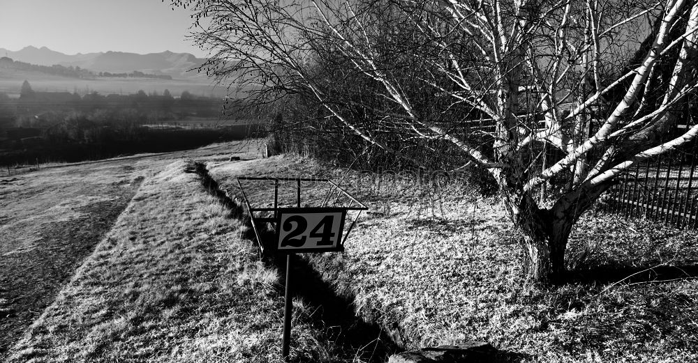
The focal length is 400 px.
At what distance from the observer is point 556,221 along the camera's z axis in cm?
537

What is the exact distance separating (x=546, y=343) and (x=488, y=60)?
3344 mm

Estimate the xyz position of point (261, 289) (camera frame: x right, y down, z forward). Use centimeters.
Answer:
(-165, 204, 752)

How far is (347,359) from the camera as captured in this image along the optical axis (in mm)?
5363

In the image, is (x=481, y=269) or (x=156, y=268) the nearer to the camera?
(x=481, y=269)

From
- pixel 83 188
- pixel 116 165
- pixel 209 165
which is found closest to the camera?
pixel 83 188

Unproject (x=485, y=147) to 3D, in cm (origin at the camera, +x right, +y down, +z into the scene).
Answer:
(210, -53, 613)

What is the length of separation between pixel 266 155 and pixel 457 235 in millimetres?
27860

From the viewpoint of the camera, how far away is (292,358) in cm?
515

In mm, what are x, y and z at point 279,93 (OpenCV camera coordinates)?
(-946, -1198, 5430)

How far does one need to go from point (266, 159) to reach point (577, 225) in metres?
24.4

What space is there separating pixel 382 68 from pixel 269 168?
65.3 feet

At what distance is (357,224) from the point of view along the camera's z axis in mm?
10406

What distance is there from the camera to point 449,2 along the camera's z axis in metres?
4.89

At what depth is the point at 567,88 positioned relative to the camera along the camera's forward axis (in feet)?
14.9

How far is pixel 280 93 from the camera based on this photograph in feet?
18.2

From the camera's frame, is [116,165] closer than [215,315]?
No

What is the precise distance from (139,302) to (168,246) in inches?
133

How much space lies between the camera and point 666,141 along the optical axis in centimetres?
545

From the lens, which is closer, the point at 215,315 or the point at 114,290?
the point at 215,315

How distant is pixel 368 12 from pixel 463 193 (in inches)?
272

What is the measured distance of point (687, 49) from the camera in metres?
3.65

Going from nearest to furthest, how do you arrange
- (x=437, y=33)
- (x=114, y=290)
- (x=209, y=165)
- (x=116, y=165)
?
(x=437, y=33) → (x=114, y=290) → (x=209, y=165) → (x=116, y=165)
